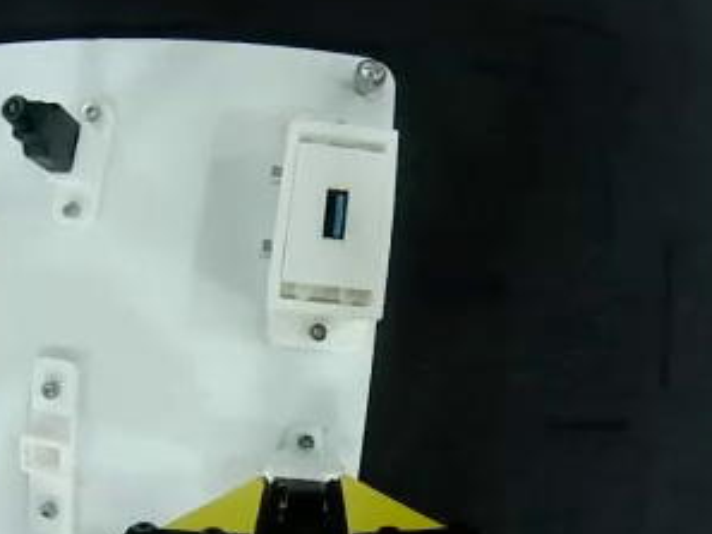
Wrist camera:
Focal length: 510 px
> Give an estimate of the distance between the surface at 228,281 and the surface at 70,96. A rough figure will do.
approximately 3 in
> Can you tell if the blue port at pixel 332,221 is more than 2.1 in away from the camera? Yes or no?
yes
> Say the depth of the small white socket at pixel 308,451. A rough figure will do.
approximately 5 in
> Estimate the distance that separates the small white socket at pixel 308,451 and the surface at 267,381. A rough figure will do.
approximately 1 in
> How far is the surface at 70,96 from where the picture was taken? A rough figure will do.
approximately 5 in
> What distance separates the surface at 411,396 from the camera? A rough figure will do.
approximately 6 in
